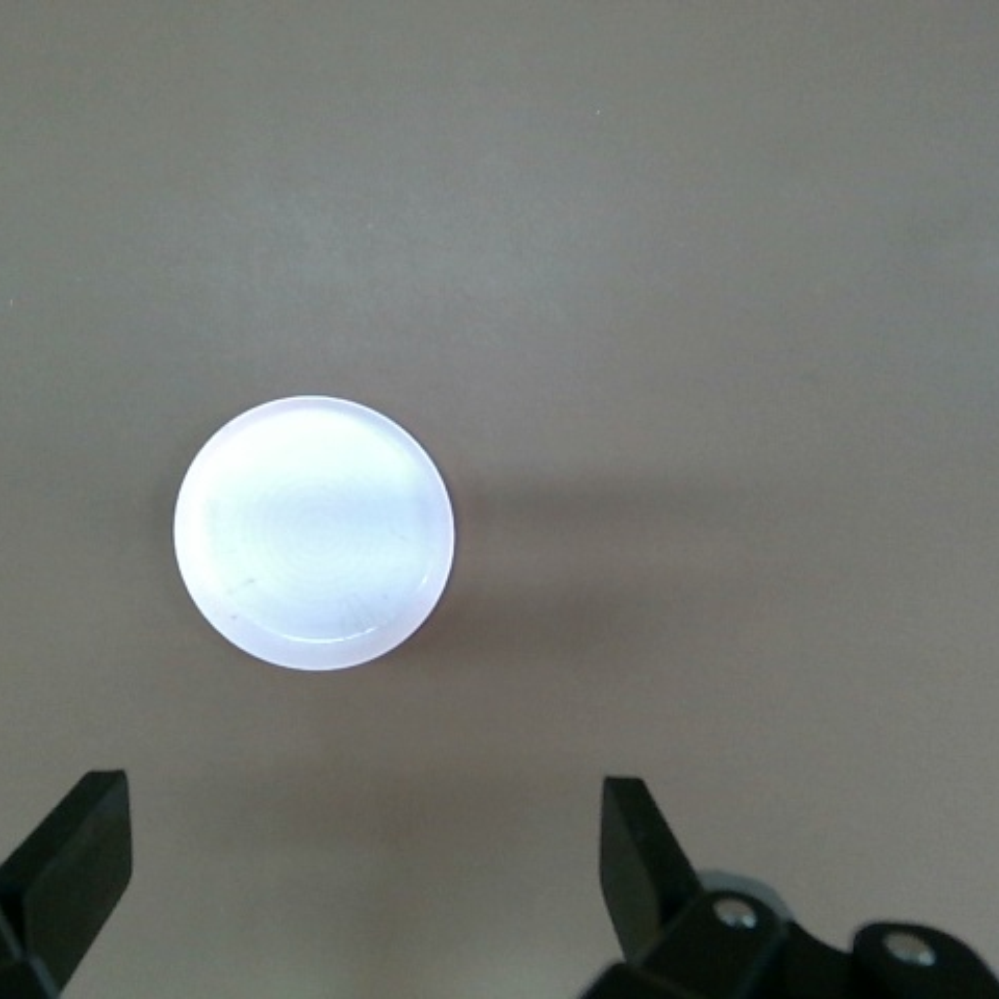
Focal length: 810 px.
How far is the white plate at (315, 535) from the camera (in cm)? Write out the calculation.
True size ~ 18.6 cm
Edge pixels: (173, 533), (454, 533)
Apparent size = 454 - 173 = 281 px
Depth = focal length * true size / apparent size = 810 * 18.6 / 281 = 53.6 cm
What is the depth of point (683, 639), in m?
0.562
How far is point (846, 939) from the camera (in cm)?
59.6
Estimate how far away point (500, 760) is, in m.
0.577
